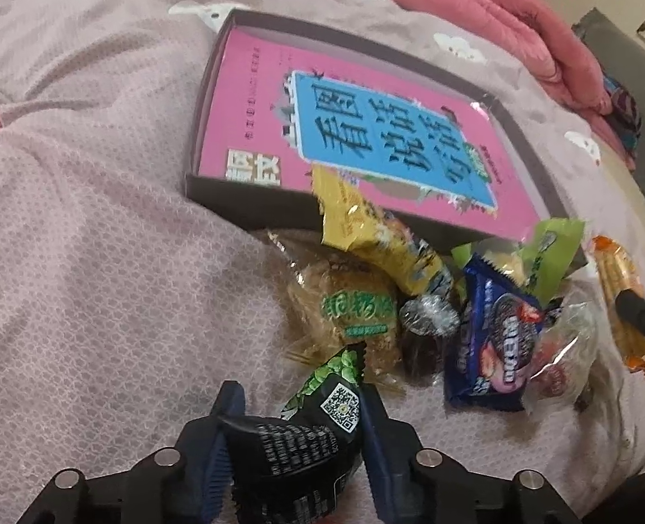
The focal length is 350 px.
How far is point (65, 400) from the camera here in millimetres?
96

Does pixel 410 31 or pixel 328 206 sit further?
pixel 410 31

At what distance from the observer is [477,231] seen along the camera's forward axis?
176 mm

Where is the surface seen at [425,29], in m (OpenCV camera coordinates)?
(0.159, -0.358, 0.426)

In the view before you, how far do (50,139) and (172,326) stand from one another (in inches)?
4.81

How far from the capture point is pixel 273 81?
237 mm

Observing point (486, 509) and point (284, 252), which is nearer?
point (486, 509)

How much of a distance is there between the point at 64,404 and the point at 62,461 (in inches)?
0.90

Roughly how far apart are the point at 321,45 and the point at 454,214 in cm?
20.0

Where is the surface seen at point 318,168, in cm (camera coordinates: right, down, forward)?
(-0.1, -3.8, 13.6)

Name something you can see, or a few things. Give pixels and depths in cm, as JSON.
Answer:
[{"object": "black pea-snack packet", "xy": [293, 471], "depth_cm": 8.7}]

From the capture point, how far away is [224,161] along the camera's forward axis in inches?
6.99

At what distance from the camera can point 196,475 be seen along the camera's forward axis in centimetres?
6.5

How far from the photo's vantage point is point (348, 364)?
0.386 ft

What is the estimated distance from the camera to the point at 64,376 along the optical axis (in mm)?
99

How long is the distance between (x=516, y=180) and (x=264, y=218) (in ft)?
0.87

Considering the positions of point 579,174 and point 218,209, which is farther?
point 579,174

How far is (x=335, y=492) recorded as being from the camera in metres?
0.10
